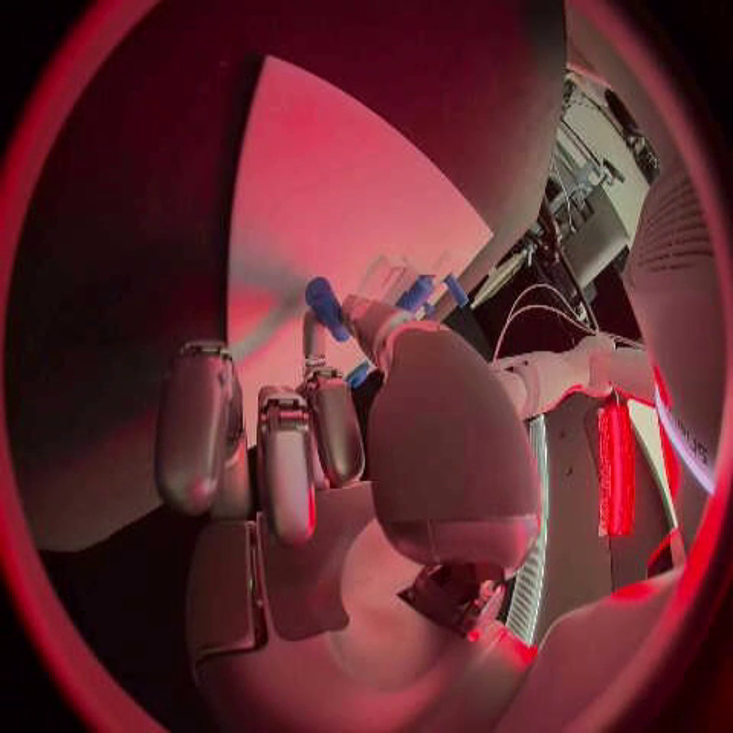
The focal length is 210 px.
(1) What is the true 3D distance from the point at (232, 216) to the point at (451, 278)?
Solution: 29 centimetres.
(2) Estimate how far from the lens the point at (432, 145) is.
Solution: 9 centimetres.
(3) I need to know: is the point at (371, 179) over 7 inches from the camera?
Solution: No.
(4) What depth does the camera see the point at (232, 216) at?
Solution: 6 centimetres.
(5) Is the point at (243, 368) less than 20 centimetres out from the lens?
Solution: Yes.
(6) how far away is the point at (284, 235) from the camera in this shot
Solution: 9 centimetres.
